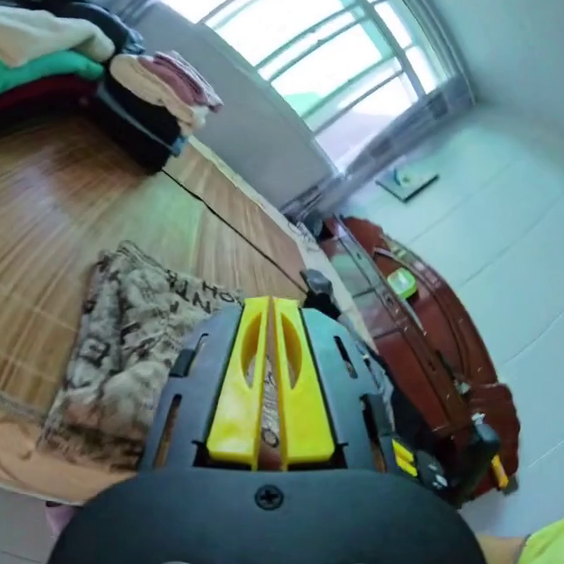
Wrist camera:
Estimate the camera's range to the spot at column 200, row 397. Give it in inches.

approx. 2.7 inches

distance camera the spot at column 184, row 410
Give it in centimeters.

approx. 6.5 centimeters

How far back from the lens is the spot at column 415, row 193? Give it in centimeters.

approx. 212.2 centimeters

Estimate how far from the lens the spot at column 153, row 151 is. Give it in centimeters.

approx. 61.1 centimeters

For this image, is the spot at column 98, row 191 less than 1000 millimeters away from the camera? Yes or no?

yes

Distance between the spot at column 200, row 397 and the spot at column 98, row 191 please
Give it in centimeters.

approx. 54.4 centimeters

